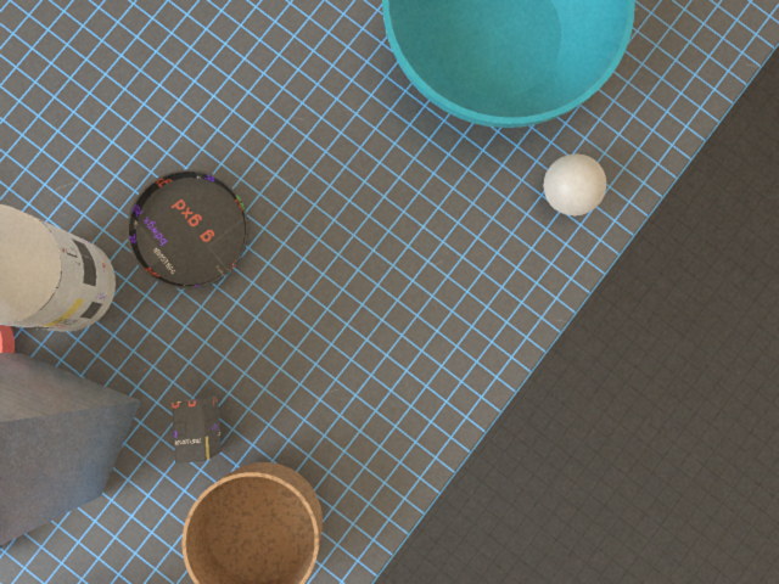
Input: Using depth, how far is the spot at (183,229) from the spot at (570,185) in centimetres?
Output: 25.2 centimetres.
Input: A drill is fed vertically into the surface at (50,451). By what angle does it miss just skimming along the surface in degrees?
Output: 0 deg.
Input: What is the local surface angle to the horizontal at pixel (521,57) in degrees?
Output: 0 deg.
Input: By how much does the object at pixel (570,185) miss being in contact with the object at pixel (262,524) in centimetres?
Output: 23.8 centimetres.
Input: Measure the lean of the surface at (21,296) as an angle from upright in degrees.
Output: 28 deg.
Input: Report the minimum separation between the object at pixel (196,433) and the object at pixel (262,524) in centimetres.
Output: 1.4 centimetres.
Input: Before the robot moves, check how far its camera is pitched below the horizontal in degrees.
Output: 85 deg.
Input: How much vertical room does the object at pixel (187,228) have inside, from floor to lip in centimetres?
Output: 0.9 centimetres.
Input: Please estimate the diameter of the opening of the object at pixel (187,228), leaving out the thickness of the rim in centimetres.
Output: 7.5 centimetres.
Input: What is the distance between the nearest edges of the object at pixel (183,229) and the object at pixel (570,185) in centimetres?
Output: 19.4 centimetres.
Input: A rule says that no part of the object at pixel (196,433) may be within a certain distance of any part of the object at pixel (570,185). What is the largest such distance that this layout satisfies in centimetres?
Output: 24.9 centimetres.
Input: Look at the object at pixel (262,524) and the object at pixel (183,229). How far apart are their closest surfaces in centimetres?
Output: 11.8 centimetres.
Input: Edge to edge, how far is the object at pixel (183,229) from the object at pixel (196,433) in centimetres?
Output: 7.1 centimetres.
